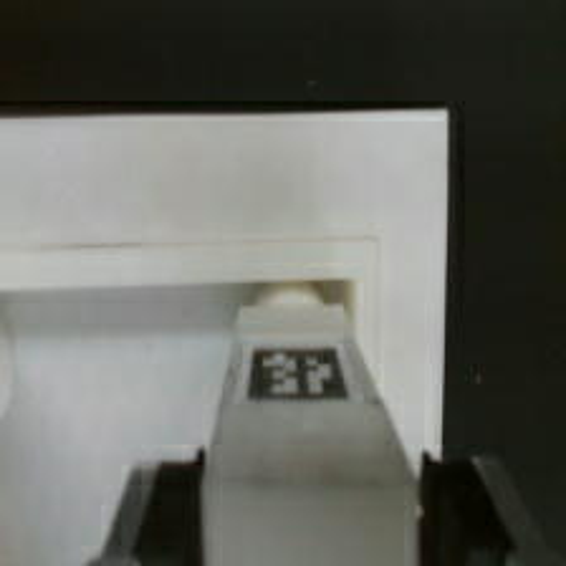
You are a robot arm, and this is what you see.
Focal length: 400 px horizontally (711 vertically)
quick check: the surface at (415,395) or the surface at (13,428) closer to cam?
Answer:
surface at (415,395)
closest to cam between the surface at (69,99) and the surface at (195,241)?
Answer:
surface at (195,241)
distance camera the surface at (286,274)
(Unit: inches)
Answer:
4.6
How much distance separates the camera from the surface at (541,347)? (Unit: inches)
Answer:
6.0
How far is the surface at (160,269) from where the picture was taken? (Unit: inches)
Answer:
4.5
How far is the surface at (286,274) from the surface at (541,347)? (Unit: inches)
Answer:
4.1
